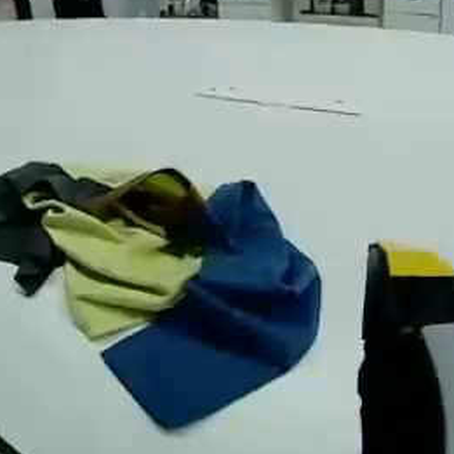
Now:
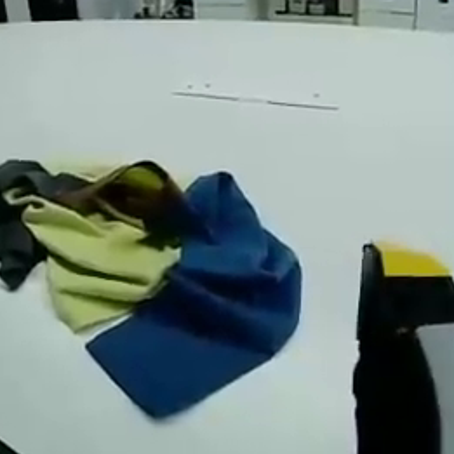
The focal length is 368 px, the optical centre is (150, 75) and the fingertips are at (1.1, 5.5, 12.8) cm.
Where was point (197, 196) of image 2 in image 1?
[219, 204]
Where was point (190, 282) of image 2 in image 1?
[209, 294]
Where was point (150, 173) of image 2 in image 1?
[172, 180]
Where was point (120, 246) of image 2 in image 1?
[140, 253]
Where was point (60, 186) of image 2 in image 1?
[80, 191]
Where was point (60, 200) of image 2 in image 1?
[80, 206]
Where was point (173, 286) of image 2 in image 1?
[191, 297]
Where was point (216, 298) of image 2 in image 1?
[234, 310]
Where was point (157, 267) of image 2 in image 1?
[176, 276]
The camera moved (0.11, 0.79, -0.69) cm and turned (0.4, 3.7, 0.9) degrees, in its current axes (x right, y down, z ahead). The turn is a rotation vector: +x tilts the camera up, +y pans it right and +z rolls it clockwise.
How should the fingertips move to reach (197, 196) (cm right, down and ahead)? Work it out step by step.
Match in image 1: (219, 204)
Lens distortion: small
Corrected for the turn = (219, 204) rotated by (-0.4, -3.7, -0.9) degrees = (197, 205)
Disparity in y = 205 - 196 = 9 px, too small to triangulate
Estimated depth ≈ 33.4 cm
Right of the camera ≈ 4.4 cm
Down from the camera ≈ 11.4 cm
Offset = (right, down, depth) - fingertips = (4.4, 11.4, 33.4) - (1.1, 5.5, 12.8) = (3.3, 5.9, 20.6) cm
Would the fingertips close on that exact spot? no
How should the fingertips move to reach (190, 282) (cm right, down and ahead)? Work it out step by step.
Match in image 1: (209, 294)
Lens distortion: too large to triangulate
Estimated depth ≈ 24.0 cm
Right of the camera ≈ 2.9 cm
Down from the camera ≈ 15.3 cm
Offset = (right, down, depth) - fingertips = (2.9, 15.3, 24.0) - (1.1, 5.5, 12.8) = (1.8, 9.8, 11.2) cm
Would the fingertips close on that exact spot? no
